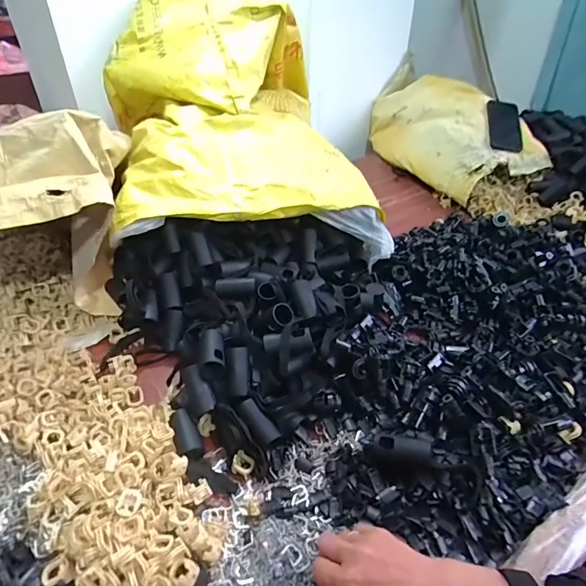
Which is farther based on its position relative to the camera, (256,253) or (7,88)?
(7,88)

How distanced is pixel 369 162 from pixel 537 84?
32.78 inches

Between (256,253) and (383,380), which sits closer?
(383,380)

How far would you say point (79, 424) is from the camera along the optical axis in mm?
513

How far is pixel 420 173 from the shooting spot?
106.3 centimetres

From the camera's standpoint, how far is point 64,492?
1.437 feet

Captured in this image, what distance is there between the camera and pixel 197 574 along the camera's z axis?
39.0 cm

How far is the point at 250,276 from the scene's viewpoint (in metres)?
0.63

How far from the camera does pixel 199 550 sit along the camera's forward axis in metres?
0.41

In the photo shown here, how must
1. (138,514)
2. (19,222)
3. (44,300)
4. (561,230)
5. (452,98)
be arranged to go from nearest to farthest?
(138,514)
(19,222)
(44,300)
(561,230)
(452,98)

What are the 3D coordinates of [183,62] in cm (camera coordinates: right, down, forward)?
(-20.4, -42.9, 77.7)

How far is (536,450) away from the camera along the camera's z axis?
487 mm

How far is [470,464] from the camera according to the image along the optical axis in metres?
0.47

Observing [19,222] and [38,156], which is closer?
[19,222]

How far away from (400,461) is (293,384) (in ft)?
0.51

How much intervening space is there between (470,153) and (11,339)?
100.0 cm

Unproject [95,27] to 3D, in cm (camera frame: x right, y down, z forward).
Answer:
(-50.8, -68.5, 107.5)

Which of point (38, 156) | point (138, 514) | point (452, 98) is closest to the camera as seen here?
point (138, 514)

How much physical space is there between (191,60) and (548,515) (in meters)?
0.87

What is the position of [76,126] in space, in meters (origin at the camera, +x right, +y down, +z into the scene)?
(-0.292, -0.225, 0.561)

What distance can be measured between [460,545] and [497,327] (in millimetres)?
342

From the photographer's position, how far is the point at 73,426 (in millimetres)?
512

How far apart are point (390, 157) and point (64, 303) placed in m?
0.92
